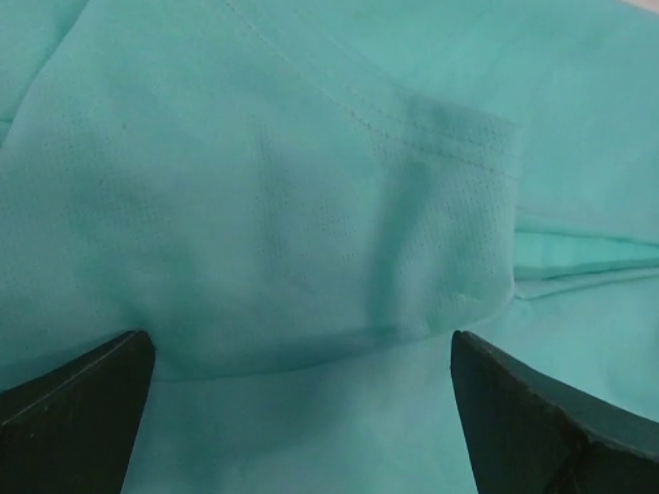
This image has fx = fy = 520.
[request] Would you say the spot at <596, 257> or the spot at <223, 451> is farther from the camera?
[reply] The spot at <596, 257>.
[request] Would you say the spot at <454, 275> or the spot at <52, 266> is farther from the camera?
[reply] The spot at <454, 275>.
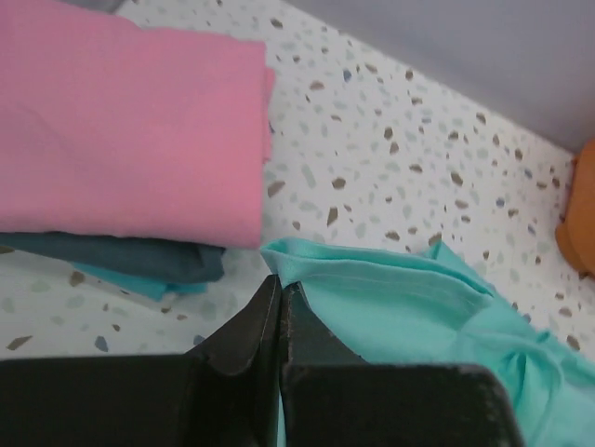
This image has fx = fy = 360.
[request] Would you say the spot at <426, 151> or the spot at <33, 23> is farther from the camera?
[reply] The spot at <426, 151>.
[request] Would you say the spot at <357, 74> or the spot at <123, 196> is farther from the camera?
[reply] The spot at <357, 74>.
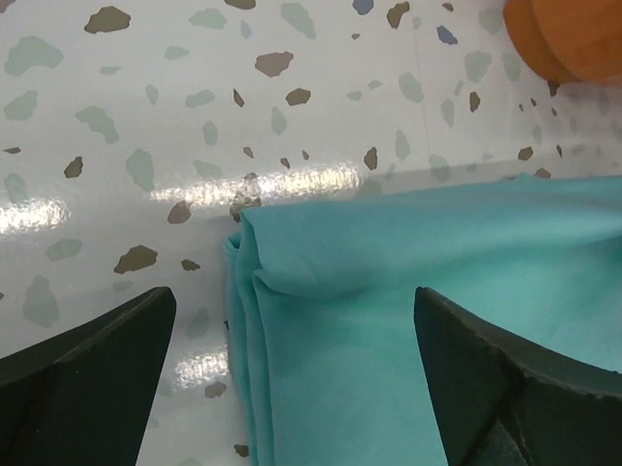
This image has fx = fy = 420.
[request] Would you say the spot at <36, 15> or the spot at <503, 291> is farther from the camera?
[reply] The spot at <503, 291>.
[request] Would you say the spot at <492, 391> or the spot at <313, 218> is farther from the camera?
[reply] The spot at <313, 218>.
